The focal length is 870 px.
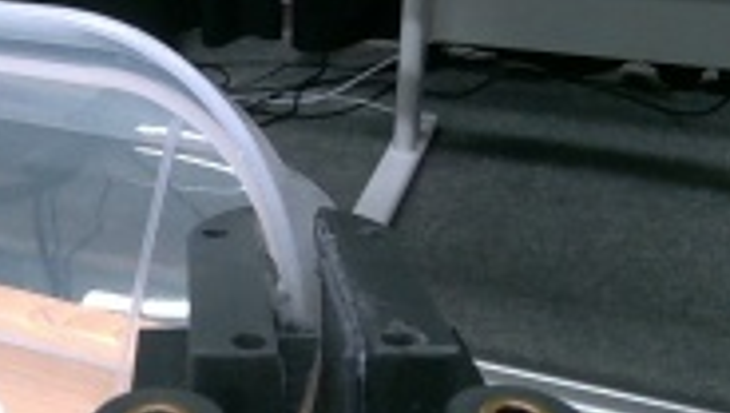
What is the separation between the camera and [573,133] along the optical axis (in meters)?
1.831

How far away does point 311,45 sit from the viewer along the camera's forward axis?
208.4cm

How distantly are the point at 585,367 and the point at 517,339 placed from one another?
0.101 meters

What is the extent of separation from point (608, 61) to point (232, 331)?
2.014 metres

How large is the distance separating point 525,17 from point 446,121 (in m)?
0.349

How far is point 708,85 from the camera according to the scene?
6.387ft

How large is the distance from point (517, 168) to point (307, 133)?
1.393ft

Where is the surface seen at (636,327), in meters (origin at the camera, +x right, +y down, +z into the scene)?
(0.402, 0.184, 1.391)

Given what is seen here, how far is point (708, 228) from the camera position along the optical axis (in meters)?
1.589

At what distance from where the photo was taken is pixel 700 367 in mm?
1334

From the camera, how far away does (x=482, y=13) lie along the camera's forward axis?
158.0 cm

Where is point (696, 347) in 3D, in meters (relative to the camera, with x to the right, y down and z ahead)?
(0.477, 0.208, 1.361)

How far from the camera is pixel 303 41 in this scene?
2.080 metres

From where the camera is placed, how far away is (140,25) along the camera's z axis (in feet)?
5.952

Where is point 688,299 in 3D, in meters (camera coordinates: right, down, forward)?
(0.493, 0.146, 1.443)

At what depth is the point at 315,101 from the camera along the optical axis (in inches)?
74.97

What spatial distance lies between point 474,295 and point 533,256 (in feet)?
0.486
